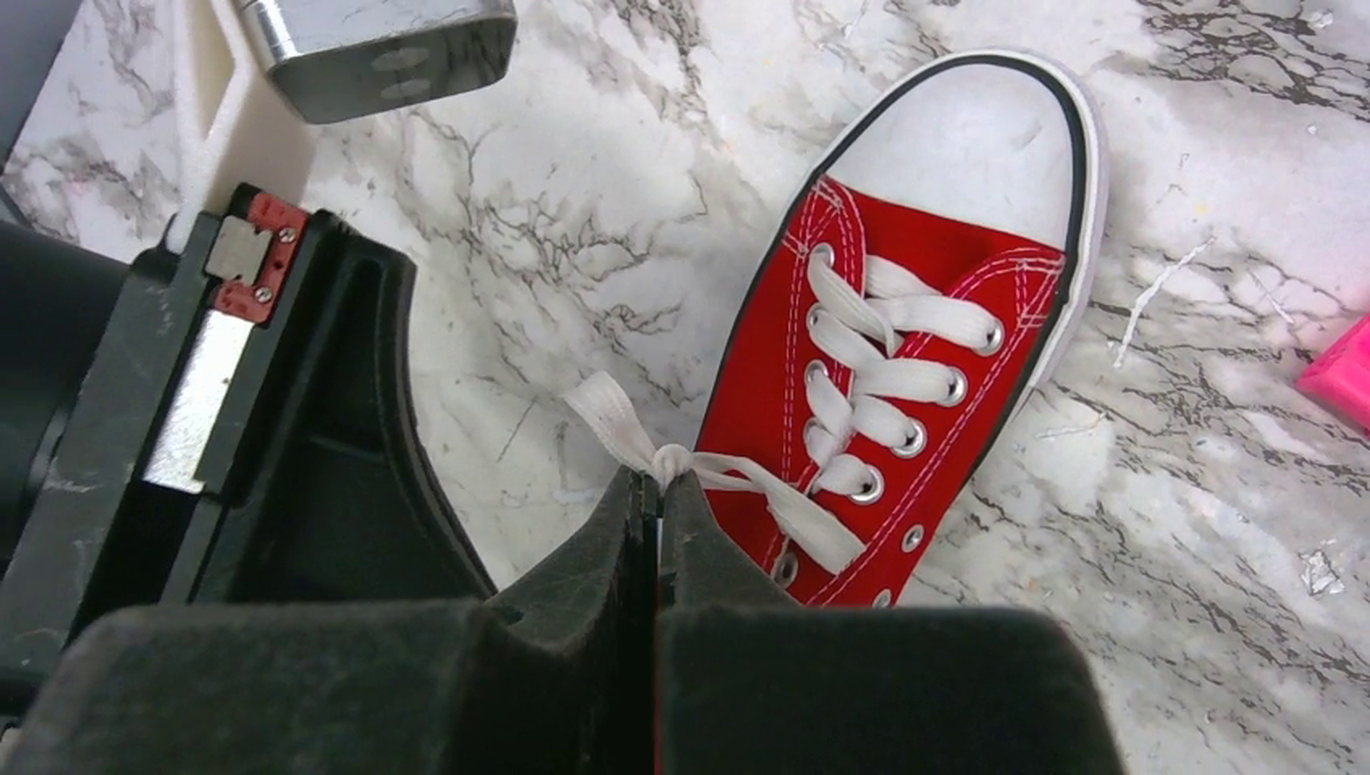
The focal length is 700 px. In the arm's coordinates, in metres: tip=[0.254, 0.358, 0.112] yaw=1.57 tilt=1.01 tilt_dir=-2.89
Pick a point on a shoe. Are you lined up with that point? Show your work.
Shoe: at (920, 294)
Where the gripper would land if lowered vertically: (726, 475)
Offset right in the image ≈ 0.049 m
Offset up in the image ≈ 0.046 m
Image right, in the arm's axes = (cos(yaw), sin(yaw)) = (cos(1.57), sin(1.57)) = (0.001, 1.000)
Image up, in the arm's axes = (-sin(yaw), cos(yaw)) = (-1.000, 0.001)
Move = offset right * image right + offset up * image up = 0.049 * (0.001, 1.000) + 0.046 * (-1.000, 0.001) = (-0.046, 0.049) m
New position = tip + move = (0.254, 0.358) + (-0.046, 0.049) = (0.208, 0.407) m
Distance to move = sqrt((-0.046)^2 + 0.049^2) = 0.067 m
Lined up (within 0.02 m)? 0.067 >= 0.02, so no
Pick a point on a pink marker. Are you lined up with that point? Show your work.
Pink marker: at (1333, 380)
Where the gripper would land if lowered vertically: (726, 475)
Offset right in the image ≈ 0.144 m
Offset up in the image ≈ 0.022 m
Image right, in the arm's axes = (cos(yaw), sin(yaw)) = (cos(1.57), sin(1.57)) = (0.001, 1.000)
Image up, in the arm's axes = (-sin(yaw), cos(yaw)) = (-1.000, 0.001)
Move = offset right * image right + offset up * image up = 0.144 * (0.001, 1.000) + 0.022 * (-1.000, 0.001) = (-0.022, 0.144) m
New position = tip + move = (0.254, 0.358) + (-0.022, 0.144) = (0.232, 0.502) m
Distance to move = sqrt((-0.022)^2 + 0.144^2) = 0.146 m
Lined up (within 0.02 m)? 0.146 >= 0.02, so no
